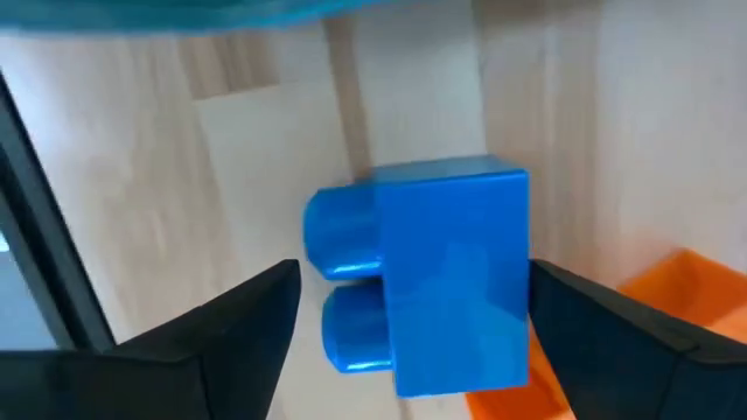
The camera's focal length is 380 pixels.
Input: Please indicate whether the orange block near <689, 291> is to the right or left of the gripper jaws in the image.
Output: Right.
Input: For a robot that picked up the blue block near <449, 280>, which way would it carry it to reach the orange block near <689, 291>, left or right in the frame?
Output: Right.
